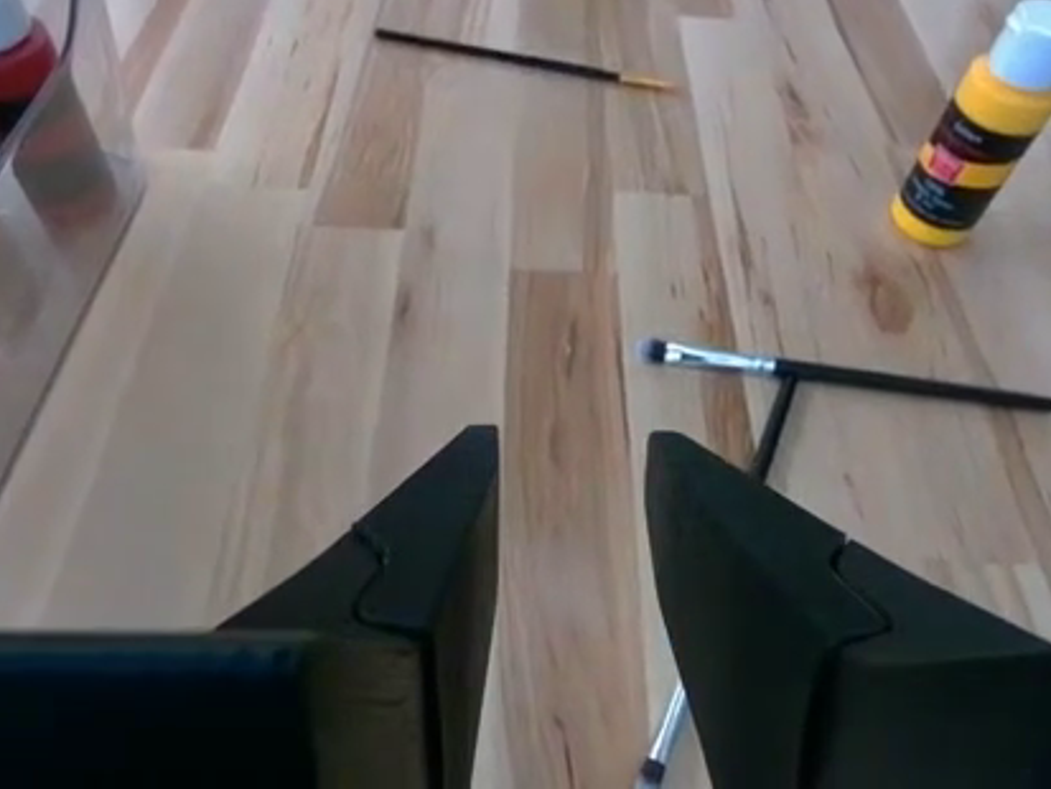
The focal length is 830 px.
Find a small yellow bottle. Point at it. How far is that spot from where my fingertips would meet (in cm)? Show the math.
Where the fingertips would meet: at (583, 482), depth ≈ 11.0 cm
Small yellow bottle: at (1006, 97), depth ≈ 29.6 cm
Ahead = object depth − fingertip depth = 29.6 − 11.0 = 18.6 cm
Right of the fingertips ≈ 17.1 cm
Down from the fingertips ≈ -10.6 cm
Distance = √(ahead² + right² + down²) = √(18.6² + 17.1² + (-10.6)²) = 27.4 cm
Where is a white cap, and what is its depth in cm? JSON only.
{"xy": [1042, 41], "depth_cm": 28.0}
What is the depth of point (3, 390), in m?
0.289
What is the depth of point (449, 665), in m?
0.065
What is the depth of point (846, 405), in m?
0.300
